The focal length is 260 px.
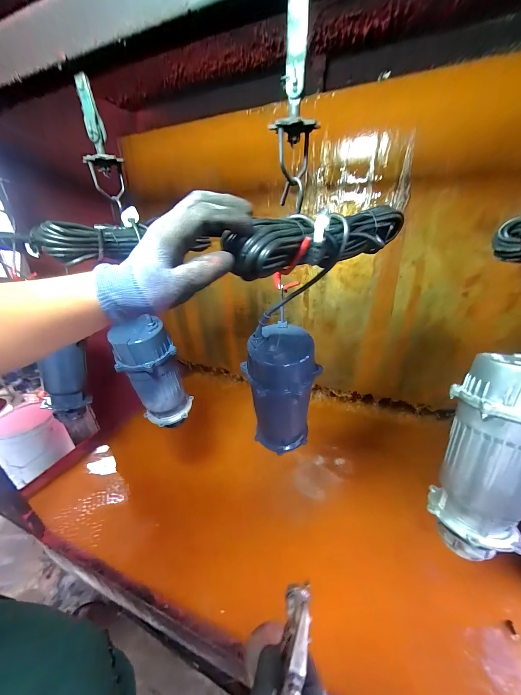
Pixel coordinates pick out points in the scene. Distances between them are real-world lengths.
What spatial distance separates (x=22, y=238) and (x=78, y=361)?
37.5cm

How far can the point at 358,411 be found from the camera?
1608mm

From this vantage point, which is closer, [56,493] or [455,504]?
[455,504]

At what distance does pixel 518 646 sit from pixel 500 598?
0.355 feet

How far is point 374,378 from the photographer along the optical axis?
133.1cm

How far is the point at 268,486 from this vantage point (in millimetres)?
1171

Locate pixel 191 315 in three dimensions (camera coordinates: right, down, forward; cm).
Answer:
(-39.8, -16.4, 151.8)

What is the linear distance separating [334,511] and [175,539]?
0.674m

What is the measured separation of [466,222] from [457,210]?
0.171ft

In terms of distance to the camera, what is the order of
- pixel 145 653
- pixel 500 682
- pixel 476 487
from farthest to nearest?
pixel 145 653 > pixel 500 682 > pixel 476 487

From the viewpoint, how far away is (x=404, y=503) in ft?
3.473

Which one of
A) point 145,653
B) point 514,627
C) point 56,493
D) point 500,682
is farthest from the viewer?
point 56,493

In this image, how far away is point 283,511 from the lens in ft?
3.598

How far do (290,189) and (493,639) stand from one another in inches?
49.90

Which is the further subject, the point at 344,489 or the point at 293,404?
the point at 344,489

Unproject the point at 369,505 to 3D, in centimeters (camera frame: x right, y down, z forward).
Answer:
(47.4, 70.0, 109.3)

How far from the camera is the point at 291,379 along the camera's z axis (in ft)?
1.632

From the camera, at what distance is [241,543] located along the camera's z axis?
1.002 m

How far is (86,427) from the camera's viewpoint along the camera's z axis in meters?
1.560

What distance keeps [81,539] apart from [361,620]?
1056 mm

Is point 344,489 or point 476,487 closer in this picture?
point 476,487

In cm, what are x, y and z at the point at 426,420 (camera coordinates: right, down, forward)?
(91.4, 42.0, 142.1)

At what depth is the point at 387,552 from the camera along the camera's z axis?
93.9cm
